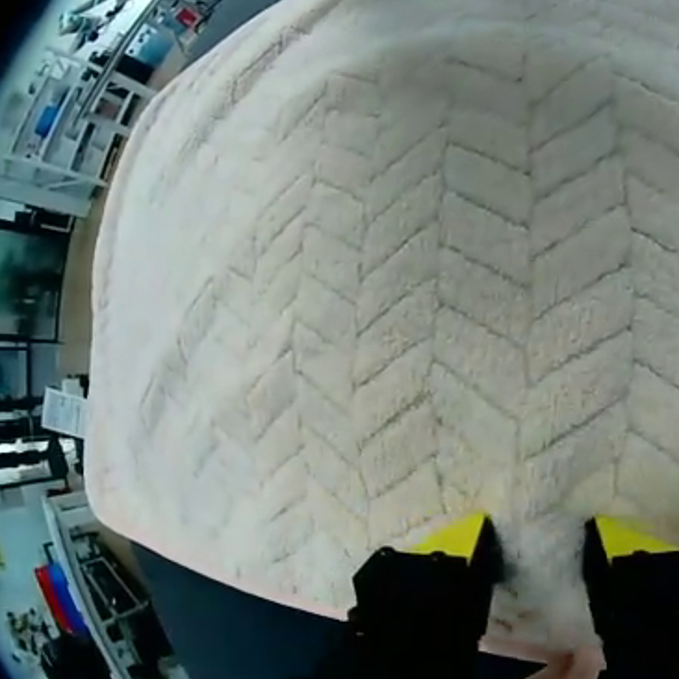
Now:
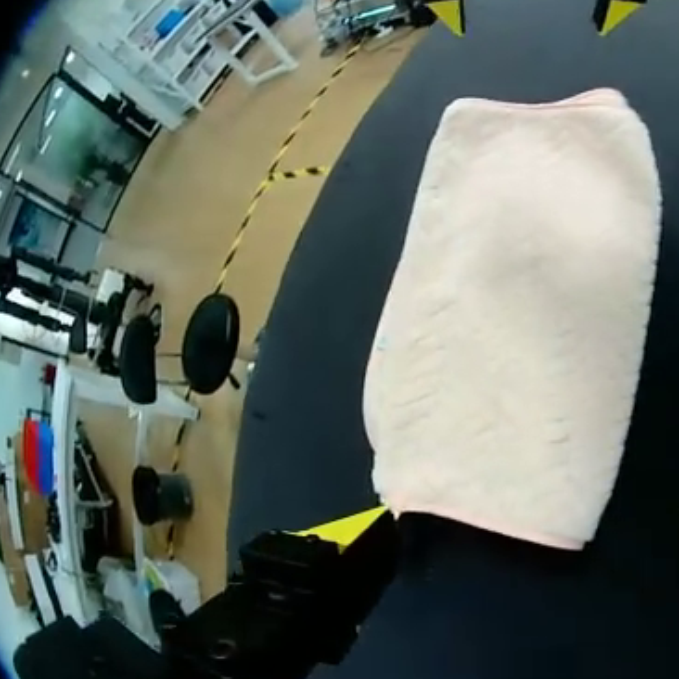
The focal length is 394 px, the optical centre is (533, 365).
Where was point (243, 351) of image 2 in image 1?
hidden
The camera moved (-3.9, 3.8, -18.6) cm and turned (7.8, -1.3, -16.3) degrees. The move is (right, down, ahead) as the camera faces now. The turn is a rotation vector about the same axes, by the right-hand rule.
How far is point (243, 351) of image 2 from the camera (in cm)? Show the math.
Same point in image 1: hidden, so can't triangulate
Depth by eye ≈ 107.6 cm
